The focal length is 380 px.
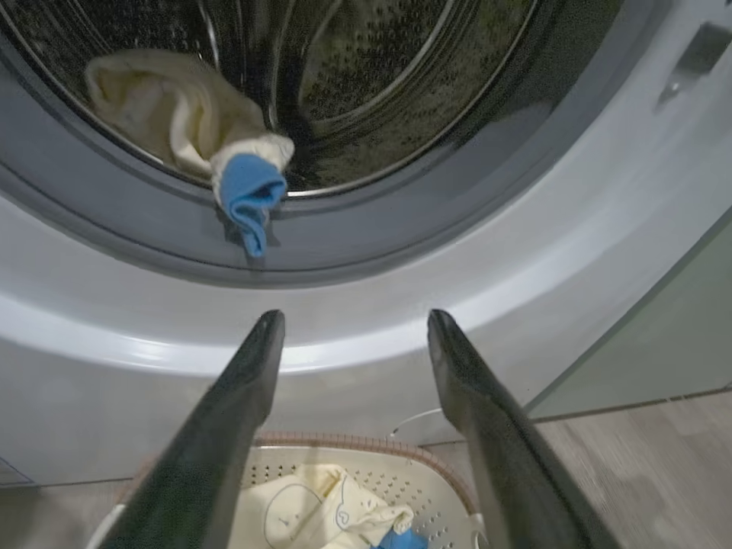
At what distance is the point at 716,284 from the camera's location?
317 mm

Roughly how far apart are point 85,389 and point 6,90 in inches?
7.62

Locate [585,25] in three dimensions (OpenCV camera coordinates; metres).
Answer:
(0.104, -0.119, 0.172)

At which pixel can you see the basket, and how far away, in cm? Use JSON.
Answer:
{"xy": [419, 473], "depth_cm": 34.7}

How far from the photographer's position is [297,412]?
0.33 metres

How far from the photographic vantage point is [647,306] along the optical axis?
318 millimetres

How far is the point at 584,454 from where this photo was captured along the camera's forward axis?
55.9 cm

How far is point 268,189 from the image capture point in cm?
19.5

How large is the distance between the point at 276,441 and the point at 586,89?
0.34m

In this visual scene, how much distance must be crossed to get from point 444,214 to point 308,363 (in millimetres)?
153

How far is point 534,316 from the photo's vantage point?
292mm

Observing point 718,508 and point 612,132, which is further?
point 718,508

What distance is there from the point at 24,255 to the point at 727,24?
370 mm

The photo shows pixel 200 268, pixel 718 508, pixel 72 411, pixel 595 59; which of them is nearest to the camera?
pixel 595 59

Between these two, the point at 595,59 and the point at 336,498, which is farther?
the point at 336,498

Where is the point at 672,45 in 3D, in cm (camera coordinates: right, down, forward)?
(14.5, -10.9, 17.0)

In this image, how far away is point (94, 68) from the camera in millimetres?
213

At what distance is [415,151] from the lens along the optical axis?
27.0cm
